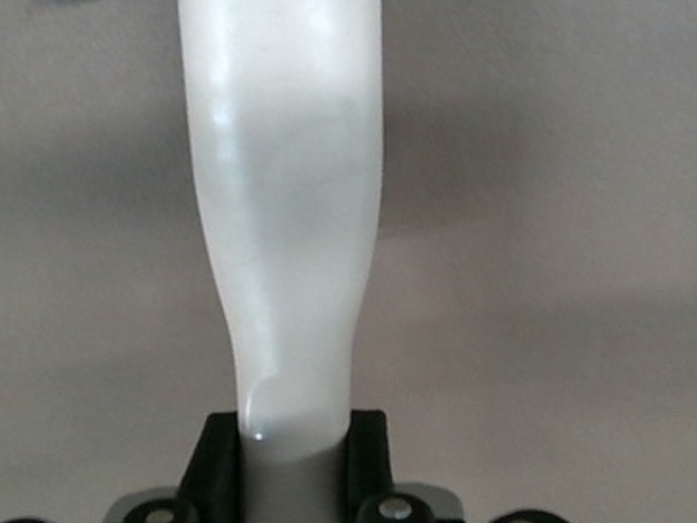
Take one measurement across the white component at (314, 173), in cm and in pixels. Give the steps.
Physical size ~ 3.7 cm
Edge pixels: (195, 179), (379, 170)
Size in the image = sqrt((379 - 195)**2 + (179 - 170)**2) = 184 px
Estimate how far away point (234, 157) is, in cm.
14.3
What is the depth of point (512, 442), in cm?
21.2
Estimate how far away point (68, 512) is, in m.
0.24
